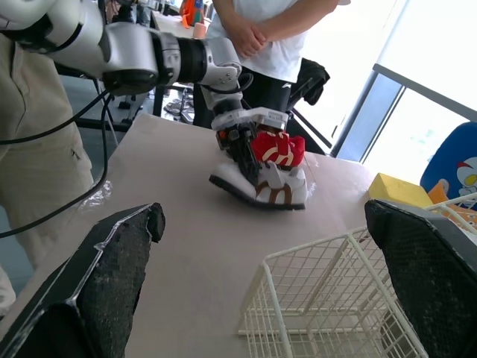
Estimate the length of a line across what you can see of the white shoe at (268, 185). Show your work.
Physical size: about 15.0 cm
Opposite edges: (212, 182), (306, 187)
Size in pixels = sqrt((306 - 212)^2 + (187 - 182)^2) = 94 px
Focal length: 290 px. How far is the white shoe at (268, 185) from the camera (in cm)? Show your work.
Depth = focal length * physical size / size in pixels = 290 * 15.0 / 94 = 46.3 cm
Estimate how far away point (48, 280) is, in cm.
6.2
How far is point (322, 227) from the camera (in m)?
0.478
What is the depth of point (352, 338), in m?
0.319
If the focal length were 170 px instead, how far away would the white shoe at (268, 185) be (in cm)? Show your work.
Depth = focal length * physical size / size in pixels = 170 * 15.0 / 94 = 27.1 cm
